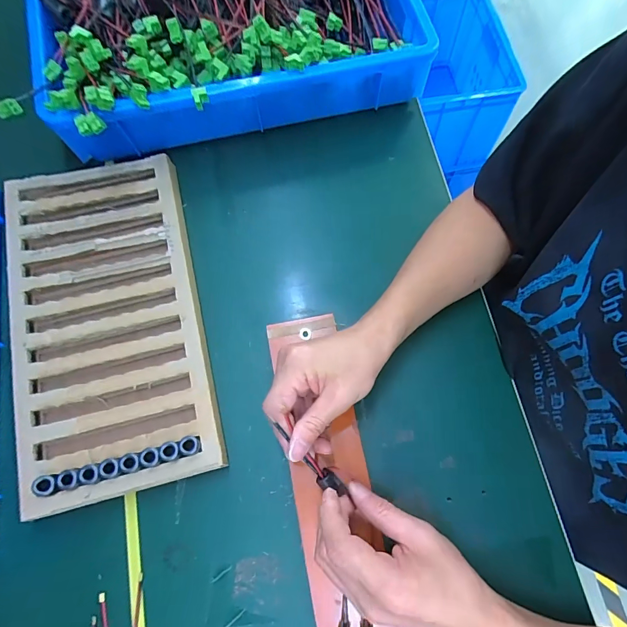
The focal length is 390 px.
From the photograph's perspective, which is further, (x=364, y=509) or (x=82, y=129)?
(x=82, y=129)

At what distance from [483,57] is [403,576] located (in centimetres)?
117.4

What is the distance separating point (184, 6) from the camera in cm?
48.0

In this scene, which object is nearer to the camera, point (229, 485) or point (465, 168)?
point (229, 485)

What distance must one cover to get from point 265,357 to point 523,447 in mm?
283

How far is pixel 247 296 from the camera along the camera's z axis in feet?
1.463

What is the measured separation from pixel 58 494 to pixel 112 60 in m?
0.419

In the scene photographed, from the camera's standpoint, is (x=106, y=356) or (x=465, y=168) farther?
(x=465, y=168)

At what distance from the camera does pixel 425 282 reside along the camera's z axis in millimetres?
372

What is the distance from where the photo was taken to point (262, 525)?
352 mm

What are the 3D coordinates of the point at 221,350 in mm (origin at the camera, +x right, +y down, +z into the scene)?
(-92, 43, 416)

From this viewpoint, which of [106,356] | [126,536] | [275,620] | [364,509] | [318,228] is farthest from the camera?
[318,228]

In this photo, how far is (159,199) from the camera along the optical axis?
46.8cm

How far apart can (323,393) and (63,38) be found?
0.438 m

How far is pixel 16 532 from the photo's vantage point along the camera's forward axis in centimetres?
36.2

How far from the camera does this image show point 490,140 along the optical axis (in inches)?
40.38

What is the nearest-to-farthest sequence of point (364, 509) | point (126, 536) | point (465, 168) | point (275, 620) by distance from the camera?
1. point (364, 509)
2. point (275, 620)
3. point (126, 536)
4. point (465, 168)

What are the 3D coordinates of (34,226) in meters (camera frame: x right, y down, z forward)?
(-0.286, -0.085, 0.459)

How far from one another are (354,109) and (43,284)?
40.2 centimetres

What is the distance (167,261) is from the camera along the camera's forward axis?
443mm

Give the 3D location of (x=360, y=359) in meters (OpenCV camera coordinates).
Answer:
(0.042, 0.041, 0.328)

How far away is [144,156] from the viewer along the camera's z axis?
1.659 ft

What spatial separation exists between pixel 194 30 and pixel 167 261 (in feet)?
0.808
